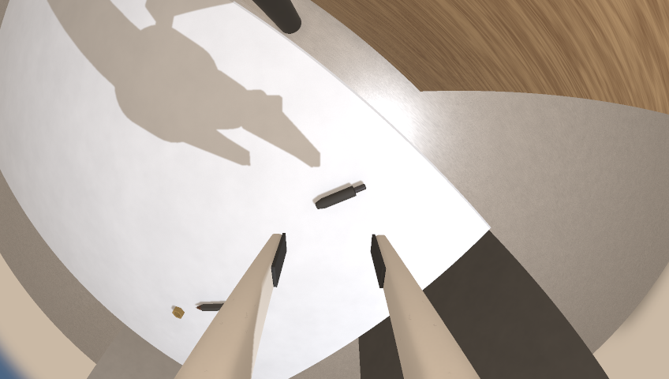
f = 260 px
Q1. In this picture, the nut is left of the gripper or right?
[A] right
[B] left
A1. [B] left

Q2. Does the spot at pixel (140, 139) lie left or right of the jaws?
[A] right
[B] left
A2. [B] left

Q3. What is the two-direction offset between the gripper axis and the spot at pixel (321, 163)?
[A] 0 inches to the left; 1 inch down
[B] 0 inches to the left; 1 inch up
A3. [B] 0 inches to the left; 1 inch up

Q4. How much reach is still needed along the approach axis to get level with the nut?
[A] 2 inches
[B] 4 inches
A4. [B] 4 inches

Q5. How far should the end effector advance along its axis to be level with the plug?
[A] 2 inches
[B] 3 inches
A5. [B] 3 inches

